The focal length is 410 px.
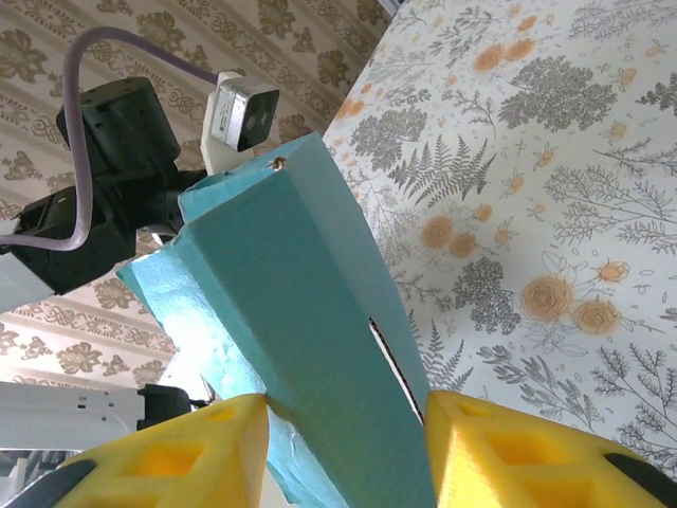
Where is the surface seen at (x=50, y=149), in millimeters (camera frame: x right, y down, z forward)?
(-439, -157, 615)

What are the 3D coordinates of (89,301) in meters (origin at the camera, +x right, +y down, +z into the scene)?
(-0.444, 0.083, 0.720)

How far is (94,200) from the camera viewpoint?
0.315 m

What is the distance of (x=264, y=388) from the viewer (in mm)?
93

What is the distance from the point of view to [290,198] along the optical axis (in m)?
0.089

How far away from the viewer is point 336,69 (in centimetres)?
79.8

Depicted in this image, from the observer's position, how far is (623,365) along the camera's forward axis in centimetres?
29.4

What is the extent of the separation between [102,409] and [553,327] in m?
0.471

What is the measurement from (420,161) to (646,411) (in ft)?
1.176

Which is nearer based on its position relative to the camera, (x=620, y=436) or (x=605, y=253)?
(x=620, y=436)

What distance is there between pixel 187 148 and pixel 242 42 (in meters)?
0.203

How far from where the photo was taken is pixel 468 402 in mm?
82

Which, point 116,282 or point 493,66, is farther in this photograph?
point 116,282

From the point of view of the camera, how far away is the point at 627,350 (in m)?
0.296

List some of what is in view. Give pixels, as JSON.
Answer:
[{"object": "purple cable", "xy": [70, 95]}]

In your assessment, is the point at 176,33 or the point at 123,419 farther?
the point at 176,33

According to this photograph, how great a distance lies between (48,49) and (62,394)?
1.550 ft

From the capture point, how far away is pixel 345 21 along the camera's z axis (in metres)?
0.772
